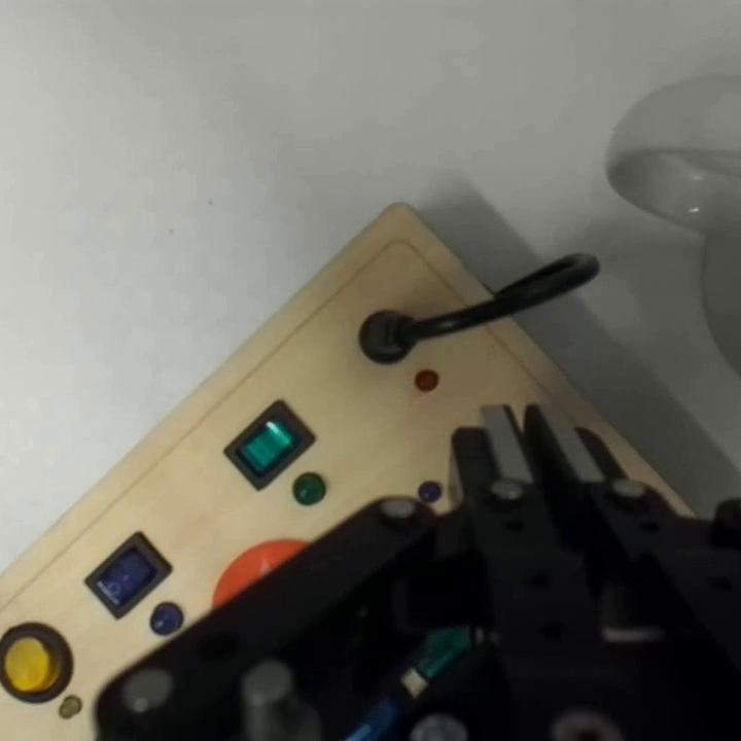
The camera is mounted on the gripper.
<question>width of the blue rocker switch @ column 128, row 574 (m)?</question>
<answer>0.014</answer>
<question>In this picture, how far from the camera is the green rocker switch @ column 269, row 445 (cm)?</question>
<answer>19.8</answer>
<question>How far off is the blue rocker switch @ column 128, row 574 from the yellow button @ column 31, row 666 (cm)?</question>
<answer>4.0</answer>
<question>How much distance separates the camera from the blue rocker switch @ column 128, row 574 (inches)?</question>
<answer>8.1</answer>
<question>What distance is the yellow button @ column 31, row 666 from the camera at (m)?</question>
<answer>0.211</answer>
